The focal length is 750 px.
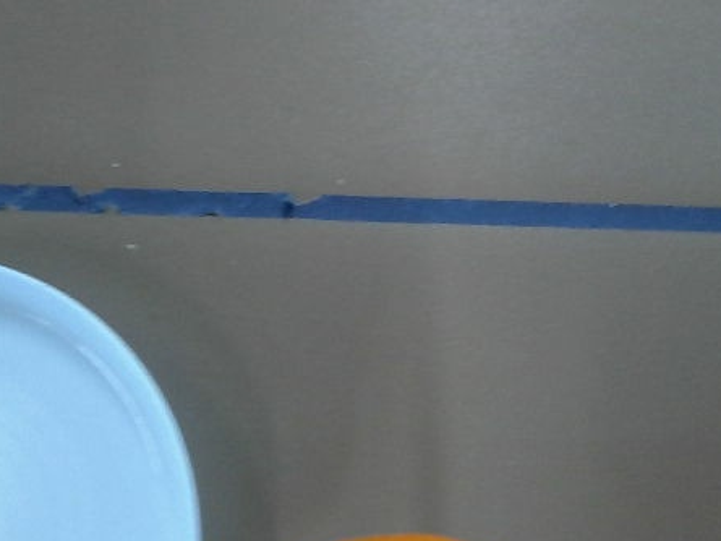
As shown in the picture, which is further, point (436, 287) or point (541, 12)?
point (541, 12)

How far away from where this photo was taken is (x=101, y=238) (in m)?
0.270

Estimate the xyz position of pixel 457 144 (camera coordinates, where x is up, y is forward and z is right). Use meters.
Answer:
(0.048, 0.287, 0.037)

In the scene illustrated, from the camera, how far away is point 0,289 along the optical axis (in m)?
0.254

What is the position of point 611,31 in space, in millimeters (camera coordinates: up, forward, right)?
(95, 300, 100)

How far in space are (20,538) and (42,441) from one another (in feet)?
0.106

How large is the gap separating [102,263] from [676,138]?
22.3 cm

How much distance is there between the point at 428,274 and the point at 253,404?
79 millimetres

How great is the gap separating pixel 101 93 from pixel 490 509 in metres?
0.209

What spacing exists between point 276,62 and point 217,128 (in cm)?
3.5

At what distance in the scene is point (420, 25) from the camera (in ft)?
0.964

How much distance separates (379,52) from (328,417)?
140 millimetres

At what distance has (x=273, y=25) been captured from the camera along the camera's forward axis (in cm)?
28.9

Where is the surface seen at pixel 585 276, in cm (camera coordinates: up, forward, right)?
(-0.2, 28.3, 8.4)

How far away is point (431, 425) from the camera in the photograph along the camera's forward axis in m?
0.270

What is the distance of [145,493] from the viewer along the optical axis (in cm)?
25.4

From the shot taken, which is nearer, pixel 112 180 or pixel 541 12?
pixel 112 180

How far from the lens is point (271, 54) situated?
0.941ft

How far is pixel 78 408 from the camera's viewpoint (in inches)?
10.16

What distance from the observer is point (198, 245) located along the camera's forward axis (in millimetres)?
273
